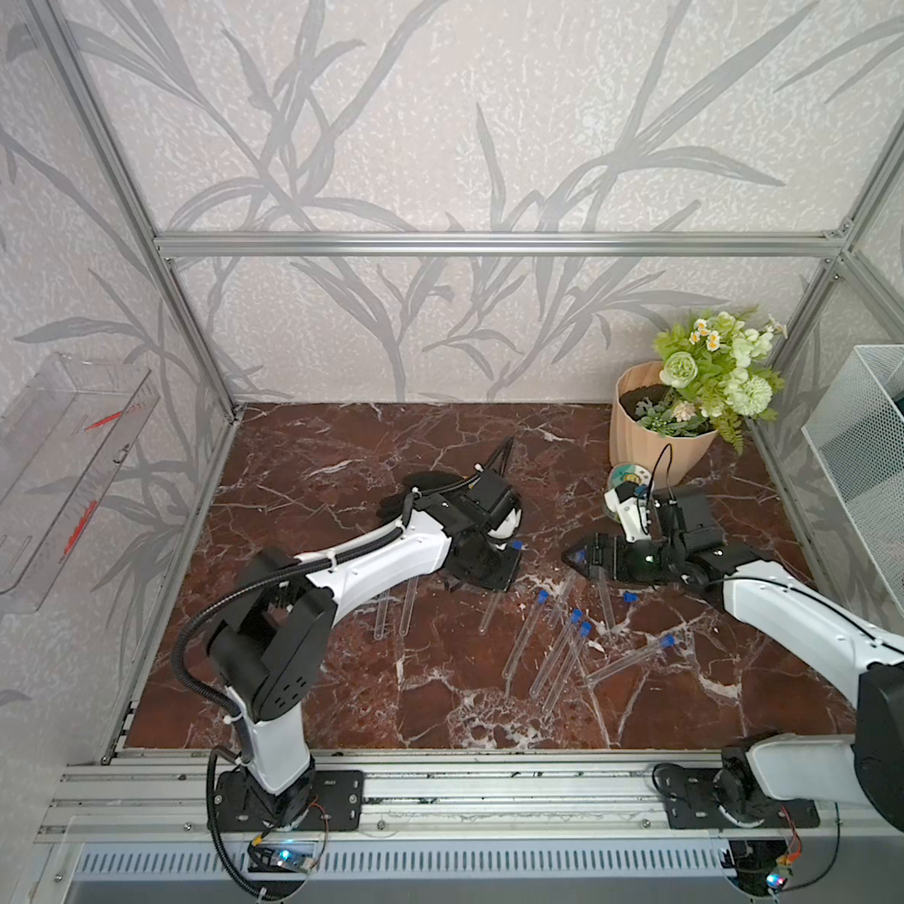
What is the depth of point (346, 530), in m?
1.03
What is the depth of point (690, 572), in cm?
64.9
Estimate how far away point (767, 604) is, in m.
0.56
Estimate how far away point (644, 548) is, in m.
0.76
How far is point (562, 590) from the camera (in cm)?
94.8
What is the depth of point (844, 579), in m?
1.00
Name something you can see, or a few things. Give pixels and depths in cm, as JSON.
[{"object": "green white artificial flowers", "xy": [707, 391], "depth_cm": 88.2}, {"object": "white wire mesh basket", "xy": [860, 432], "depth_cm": 104.6}]
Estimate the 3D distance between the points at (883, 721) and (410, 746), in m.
0.59
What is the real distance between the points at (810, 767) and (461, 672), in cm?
47.2
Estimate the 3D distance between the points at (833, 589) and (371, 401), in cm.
98.5
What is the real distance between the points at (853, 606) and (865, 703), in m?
0.65
